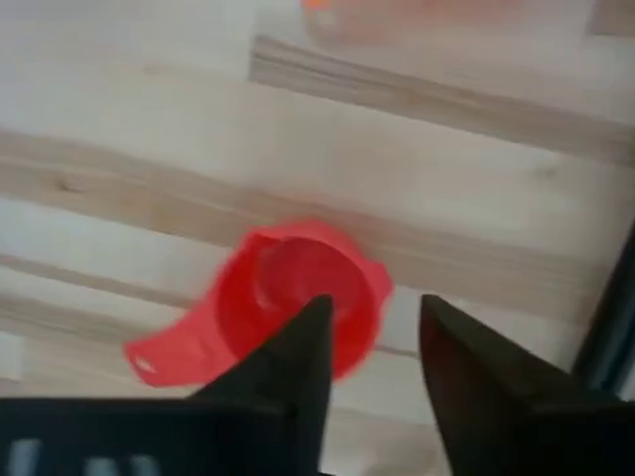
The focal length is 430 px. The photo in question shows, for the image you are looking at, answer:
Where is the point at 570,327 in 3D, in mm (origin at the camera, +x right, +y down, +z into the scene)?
(147, 52, 239)

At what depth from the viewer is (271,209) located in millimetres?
237

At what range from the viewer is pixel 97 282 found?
25.7cm

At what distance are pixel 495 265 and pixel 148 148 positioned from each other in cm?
20.0

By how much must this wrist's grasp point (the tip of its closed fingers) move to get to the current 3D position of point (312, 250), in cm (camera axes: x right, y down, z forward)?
(-1.8, -1.3, 12.5)

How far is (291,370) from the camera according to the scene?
0.067 metres

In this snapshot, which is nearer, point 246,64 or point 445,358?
point 445,358

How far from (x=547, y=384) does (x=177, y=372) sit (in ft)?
0.650

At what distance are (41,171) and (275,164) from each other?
130 millimetres

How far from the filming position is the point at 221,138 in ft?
0.749

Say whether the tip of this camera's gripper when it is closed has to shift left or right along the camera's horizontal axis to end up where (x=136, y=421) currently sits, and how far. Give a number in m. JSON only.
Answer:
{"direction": "left", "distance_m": 0.031}

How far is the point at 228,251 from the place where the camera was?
245mm

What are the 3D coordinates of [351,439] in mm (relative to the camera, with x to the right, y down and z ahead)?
(22, 131, 274)

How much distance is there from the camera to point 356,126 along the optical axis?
22.1 cm

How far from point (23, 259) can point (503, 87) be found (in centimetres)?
28.3

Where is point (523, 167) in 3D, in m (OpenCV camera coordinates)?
(0.108, -0.037, 0.219)

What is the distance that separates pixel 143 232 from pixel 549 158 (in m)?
0.224

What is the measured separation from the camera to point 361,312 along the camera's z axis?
0.738 feet

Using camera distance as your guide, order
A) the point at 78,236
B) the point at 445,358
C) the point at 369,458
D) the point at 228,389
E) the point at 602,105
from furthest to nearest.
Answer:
the point at 369,458 → the point at 78,236 → the point at 602,105 → the point at 445,358 → the point at 228,389

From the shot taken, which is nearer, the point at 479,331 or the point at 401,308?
the point at 479,331

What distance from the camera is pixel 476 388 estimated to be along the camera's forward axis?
0.226 feet

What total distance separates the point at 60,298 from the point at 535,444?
0.911 ft

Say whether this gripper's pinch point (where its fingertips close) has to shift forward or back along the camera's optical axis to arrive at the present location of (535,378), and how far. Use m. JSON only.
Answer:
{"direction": "back", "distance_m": 0.046}

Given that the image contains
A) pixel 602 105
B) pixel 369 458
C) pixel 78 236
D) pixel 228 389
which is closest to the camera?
pixel 228 389

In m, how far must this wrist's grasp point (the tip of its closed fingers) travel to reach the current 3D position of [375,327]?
0.095

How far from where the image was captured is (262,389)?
61 mm
